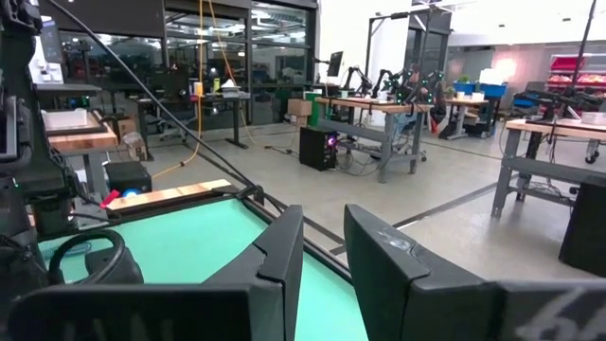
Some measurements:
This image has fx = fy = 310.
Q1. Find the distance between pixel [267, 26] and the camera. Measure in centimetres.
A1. Roughly 498.6 centimetres

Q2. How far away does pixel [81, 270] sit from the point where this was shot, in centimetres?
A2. Roughly 47.3 centimetres

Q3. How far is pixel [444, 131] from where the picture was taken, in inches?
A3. Roughly 200.4 inches

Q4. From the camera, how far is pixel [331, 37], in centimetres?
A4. Roughly 466.1 centimetres

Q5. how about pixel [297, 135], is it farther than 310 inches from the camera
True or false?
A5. False

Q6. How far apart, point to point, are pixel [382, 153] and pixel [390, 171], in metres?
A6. Roughly 0.404 metres

